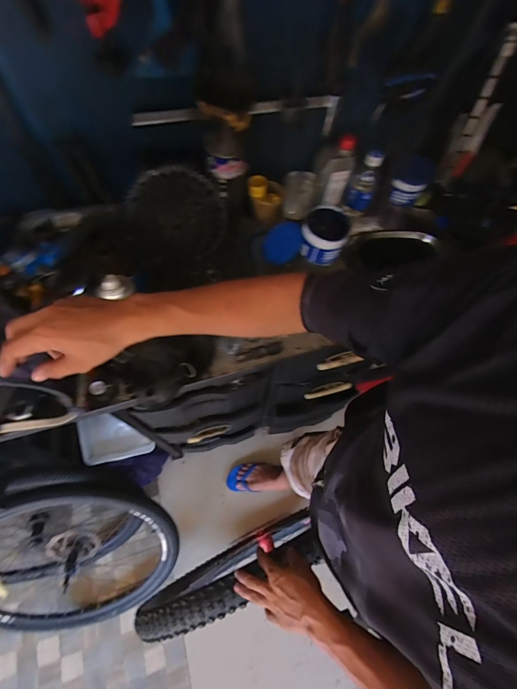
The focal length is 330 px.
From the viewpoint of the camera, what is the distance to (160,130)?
57.6 centimetres

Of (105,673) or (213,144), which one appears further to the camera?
(105,673)

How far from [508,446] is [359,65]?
28.21 inches

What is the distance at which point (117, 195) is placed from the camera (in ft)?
2.196

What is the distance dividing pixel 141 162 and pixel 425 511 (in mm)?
687

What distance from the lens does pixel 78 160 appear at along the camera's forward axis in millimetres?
598

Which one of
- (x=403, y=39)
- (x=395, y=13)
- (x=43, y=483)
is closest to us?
(x=395, y=13)

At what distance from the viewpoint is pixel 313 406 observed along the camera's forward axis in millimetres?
1114

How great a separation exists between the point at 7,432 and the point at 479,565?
588 mm

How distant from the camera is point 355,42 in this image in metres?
0.570

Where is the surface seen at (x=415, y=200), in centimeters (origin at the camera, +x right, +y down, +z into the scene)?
(40.7, -37.4, 85.5)

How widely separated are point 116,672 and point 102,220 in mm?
1430

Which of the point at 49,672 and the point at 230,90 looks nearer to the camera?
the point at 230,90

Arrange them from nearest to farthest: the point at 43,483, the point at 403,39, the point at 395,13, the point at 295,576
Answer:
the point at 295,576
the point at 395,13
the point at 403,39
the point at 43,483

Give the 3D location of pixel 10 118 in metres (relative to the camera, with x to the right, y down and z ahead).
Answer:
(-0.391, -0.357, 0.521)

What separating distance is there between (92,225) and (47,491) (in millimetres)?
680

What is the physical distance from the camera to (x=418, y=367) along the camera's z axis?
0.253 meters

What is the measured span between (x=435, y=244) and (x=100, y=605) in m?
1.555

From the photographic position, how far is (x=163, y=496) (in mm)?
1316

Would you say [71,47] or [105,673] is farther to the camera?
[105,673]

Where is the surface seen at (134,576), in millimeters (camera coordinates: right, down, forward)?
(-440, 824, 1172)

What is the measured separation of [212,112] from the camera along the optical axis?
0.526m

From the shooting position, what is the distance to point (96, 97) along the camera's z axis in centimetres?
51.8
